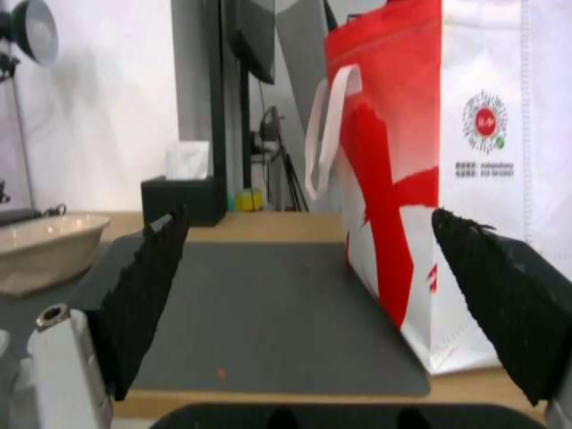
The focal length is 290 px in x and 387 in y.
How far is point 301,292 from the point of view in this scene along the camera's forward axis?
0.45 metres

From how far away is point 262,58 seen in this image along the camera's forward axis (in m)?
1.21

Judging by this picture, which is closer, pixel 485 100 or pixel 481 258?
pixel 481 258

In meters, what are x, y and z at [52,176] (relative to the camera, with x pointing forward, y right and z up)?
(0.958, -0.788, 0.088)

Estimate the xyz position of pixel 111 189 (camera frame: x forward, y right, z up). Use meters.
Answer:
(0.951, -0.581, 0.054)

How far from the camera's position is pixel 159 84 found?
891 mm

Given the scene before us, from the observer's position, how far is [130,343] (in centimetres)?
7.7

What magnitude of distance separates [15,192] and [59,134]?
20.1 centimetres

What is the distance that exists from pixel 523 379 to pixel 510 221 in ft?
0.81

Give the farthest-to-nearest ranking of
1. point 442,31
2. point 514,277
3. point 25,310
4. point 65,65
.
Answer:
1. point 65,65
2. point 25,310
3. point 442,31
4. point 514,277

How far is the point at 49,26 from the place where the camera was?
77.1 centimetres

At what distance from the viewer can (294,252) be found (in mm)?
609

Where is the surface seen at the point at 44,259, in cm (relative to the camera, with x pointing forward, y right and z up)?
(44.4, -37.7, -5.7)

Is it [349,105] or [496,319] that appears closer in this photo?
[496,319]

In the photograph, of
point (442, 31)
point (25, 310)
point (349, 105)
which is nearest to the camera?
point (442, 31)

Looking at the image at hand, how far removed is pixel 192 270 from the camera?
54.9cm

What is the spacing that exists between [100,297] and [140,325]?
16 millimetres

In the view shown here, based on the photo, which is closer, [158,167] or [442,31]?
[442,31]

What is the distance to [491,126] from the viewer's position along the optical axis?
0.27 m

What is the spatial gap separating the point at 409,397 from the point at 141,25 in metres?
0.98

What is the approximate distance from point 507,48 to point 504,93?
0.03 metres

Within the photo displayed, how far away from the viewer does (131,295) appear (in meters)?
0.08
